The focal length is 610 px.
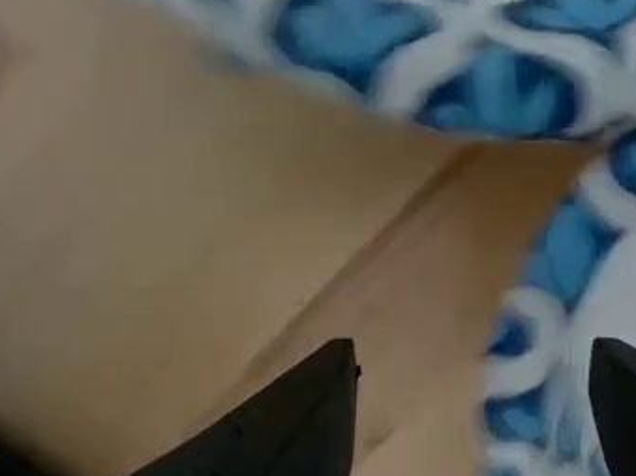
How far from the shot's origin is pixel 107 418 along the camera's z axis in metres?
0.19

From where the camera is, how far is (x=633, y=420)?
0.264ft

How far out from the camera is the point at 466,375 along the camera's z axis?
0.17 m

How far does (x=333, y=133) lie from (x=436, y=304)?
0.05 m

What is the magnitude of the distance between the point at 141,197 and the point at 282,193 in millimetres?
36

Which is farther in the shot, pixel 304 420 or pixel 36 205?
pixel 36 205

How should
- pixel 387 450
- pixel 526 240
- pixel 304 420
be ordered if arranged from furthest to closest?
pixel 387 450 > pixel 526 240 > pixel 304 420

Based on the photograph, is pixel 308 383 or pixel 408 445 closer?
pixel 308 383

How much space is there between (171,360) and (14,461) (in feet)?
0.20

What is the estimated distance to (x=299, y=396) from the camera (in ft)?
0.26

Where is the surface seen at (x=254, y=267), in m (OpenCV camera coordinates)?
(-0.016, 0.008, 0.170)

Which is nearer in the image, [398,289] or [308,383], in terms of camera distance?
[308,383]

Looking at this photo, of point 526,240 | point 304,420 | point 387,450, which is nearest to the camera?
point 304,420

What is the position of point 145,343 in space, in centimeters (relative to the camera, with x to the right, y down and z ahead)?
(-4.8, 3.0, 18.2)

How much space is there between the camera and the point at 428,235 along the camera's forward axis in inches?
6.29

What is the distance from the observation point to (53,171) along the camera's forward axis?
169mm

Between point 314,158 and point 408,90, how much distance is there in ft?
0.18

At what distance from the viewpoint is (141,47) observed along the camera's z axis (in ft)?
0.51

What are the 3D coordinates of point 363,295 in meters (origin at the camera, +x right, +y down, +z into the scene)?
(0.013, 0.016, 0.168)

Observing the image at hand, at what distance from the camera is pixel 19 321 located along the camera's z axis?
18.5 cm

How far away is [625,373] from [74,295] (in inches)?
5.81

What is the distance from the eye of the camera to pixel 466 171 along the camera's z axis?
0.501 feet

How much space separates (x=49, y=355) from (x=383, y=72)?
0.14 m
